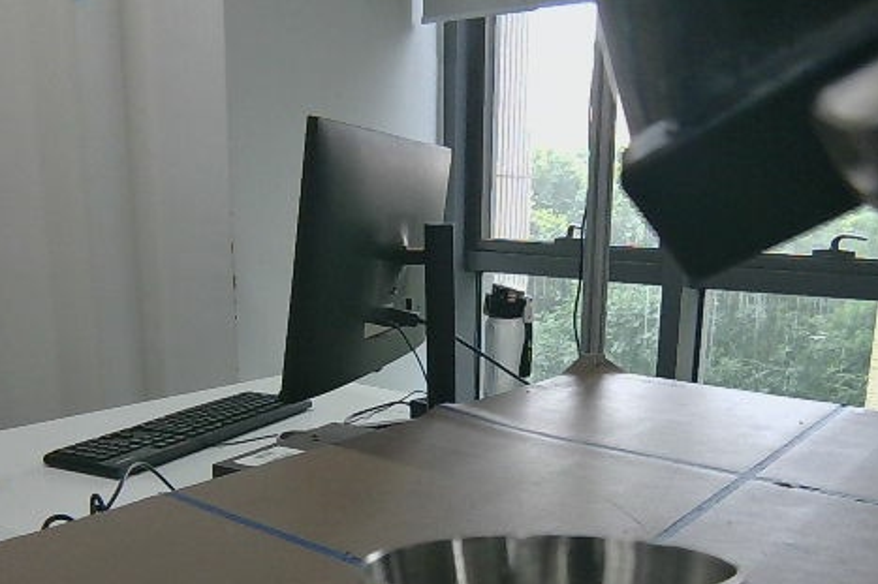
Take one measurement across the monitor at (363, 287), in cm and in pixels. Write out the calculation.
Physical size ≈ 31.4 cm
Endpoints: (354, 380), (379, 132)
Size in the image = √((379 − 354)² + (380 − 132)²) = 249 px
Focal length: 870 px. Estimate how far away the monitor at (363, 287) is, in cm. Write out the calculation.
Distance = focal length × physical size ÷ size in the image = 870 × 31.4 ÷ 249 = 109.7 cm
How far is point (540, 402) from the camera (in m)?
1.18
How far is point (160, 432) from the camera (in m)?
1.30
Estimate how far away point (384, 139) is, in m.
1.09
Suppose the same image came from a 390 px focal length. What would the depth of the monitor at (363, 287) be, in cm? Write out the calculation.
Distance = focal length × physical size ÷ size in the image = 390 × 31.4 ÷ 249 = 49.2 cm
